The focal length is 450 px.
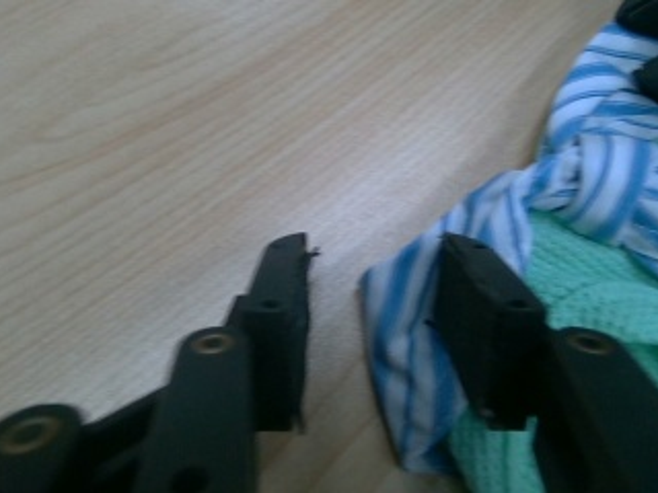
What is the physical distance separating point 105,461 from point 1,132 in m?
0.10

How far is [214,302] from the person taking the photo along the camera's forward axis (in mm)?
110

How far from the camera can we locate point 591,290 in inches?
3.53

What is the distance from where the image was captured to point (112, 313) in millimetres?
107

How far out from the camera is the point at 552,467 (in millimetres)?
63

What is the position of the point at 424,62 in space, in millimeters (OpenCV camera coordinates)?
(29, -57, 137)

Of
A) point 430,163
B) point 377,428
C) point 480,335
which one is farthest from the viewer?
point 430,163

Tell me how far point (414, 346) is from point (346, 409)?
2.7 centimetres

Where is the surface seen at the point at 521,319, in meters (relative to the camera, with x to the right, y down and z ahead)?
(0.029, 0.011, 0.068)

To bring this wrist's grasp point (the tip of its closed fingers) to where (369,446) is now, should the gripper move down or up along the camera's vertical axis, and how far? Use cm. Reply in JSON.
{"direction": "down", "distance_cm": 3.9}

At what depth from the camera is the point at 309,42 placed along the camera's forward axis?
5.34 inches

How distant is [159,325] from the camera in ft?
0.35

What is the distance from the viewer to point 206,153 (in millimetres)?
122

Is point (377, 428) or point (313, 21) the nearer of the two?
point (377, 428)

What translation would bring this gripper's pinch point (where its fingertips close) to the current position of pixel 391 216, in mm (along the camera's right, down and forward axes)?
(7, -16, 7)

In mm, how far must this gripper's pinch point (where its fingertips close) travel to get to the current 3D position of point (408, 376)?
28

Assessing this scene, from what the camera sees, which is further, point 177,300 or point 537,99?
point 537,99

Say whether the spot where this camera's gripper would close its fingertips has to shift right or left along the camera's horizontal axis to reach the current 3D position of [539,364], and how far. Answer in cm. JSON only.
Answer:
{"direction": "right", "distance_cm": 2.3}

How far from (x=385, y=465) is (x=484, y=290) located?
5.3 cm

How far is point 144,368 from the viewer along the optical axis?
104 mm

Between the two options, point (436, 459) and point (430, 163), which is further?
point (430, 163)

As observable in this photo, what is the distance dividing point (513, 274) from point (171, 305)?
0.254ft

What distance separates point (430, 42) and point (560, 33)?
44mm

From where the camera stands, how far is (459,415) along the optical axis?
83 millimetres

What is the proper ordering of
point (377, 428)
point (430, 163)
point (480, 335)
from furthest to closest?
1. point (430, 163)
2. point (377, 428)
3. point (480, 335)

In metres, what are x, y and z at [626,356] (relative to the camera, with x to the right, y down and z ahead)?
(0.043, 0.016, 0.063)

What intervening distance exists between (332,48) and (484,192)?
7.0 centimetres
